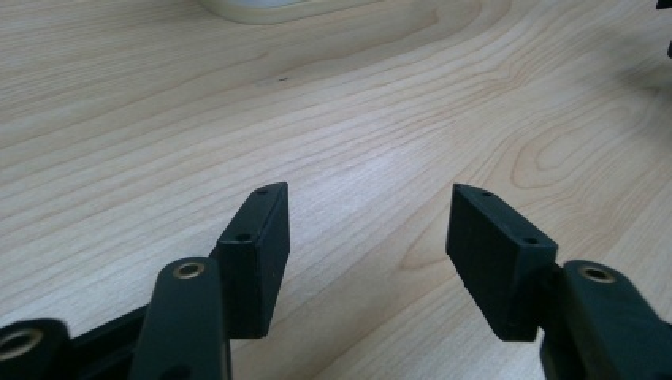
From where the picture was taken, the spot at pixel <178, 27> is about 18.1 centimetres away.
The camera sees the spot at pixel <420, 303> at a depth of 12.4 centimetres.
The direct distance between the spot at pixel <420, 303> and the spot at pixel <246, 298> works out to 7.5 centimetres.
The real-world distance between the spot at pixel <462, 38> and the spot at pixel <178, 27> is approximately 17.4 centimetres.
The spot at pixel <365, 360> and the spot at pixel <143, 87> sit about 14.6 centimetres from each other.
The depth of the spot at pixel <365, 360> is 11.0 centimetres.
